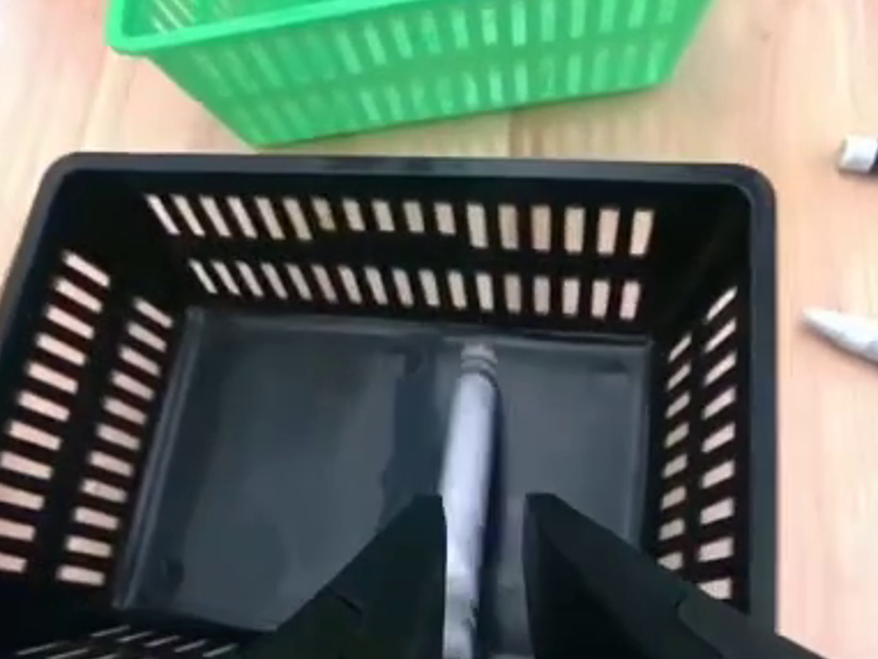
Which one, up or down in the camera frame, makes the tool point straight at the black tray at column 102, row 226?
up
Checking alignment with the black tray at column 102, row 226: does the arm go left or right?
left
From the tips of the fingers, how far forward along the approach axis is the black tray at column 102, row 226, in m?
0.082
